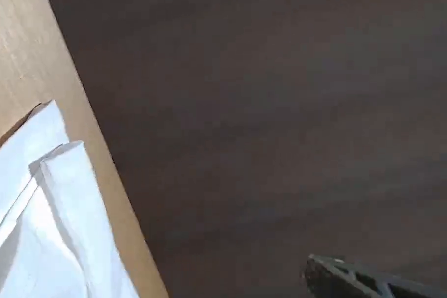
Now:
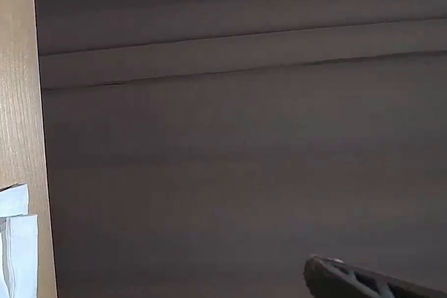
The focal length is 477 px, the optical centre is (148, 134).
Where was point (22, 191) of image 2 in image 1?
[51, 112]
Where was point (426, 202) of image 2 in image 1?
out of view
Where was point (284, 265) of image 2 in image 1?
[373, 93]
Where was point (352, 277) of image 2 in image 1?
on the gripper
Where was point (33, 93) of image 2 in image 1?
out of view
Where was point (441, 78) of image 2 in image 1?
out of view
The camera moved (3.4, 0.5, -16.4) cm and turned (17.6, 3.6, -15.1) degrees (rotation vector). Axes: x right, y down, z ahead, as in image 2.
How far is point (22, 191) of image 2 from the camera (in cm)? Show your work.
Same point in image 1: (51, 112)
Lens distortion: small
Without the rotation = (51, 112) rotated by (-17.6, -3.6, 15.1) degrees = (6, 230)
Parallax in y = 230 - 191 = 39 px
Pixels from centre = 230 - 134 = 96 px
Depth = (focal length × move down - pixels from centre × move ahead) / parallax = (477 × 0.5 - 96 × (-16.4)) / 39 = (238.5 - (-1574.4)) / 39 = 1812.9 / 39 = 46.5 cm
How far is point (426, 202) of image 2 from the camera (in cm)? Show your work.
Same point in image 1: out of view, so can't triangulate
Depth ≈ 93.3 cm
